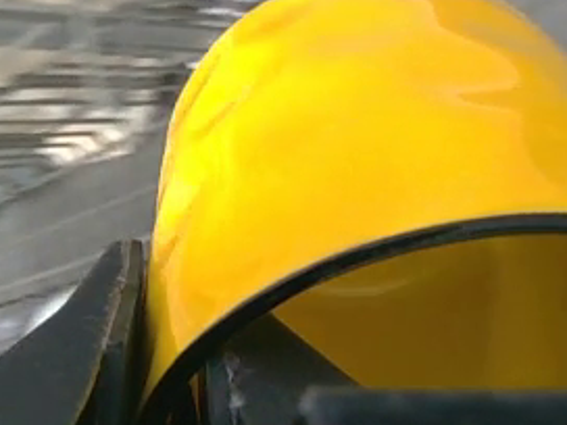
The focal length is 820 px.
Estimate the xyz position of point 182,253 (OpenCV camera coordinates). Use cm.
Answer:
(-1.4, 0.5, 11.1)

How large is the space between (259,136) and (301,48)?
0.02 m

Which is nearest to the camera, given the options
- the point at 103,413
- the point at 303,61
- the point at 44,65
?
the point at 103,413

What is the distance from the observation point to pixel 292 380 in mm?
86

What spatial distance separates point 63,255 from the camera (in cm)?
67.4

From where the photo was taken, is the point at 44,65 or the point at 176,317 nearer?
the point at 176,317

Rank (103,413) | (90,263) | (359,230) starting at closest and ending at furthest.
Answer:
(103,413)
(359,230)
(90,263)

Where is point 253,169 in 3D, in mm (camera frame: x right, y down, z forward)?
(-4, -6, 112)

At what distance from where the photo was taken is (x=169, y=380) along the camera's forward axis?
0.10 meters

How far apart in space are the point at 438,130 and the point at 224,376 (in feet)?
0.15

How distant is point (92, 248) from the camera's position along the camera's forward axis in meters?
0.65

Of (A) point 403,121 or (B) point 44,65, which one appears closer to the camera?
(A) point 403,121

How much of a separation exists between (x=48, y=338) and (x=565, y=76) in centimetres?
8.8

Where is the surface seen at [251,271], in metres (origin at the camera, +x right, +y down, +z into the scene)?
(-0.004, 0.007, 0.099)

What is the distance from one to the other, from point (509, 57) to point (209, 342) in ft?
0.22

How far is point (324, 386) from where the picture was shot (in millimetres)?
85

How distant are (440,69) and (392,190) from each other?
27mm

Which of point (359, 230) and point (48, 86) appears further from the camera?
point (48, 86)

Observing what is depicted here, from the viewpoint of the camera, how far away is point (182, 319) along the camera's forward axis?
0.10 metres

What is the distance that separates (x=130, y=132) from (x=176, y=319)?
48.6 cm

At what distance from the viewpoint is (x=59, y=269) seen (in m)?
0.67

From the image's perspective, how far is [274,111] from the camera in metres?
0.12

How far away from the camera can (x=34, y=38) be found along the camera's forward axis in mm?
382
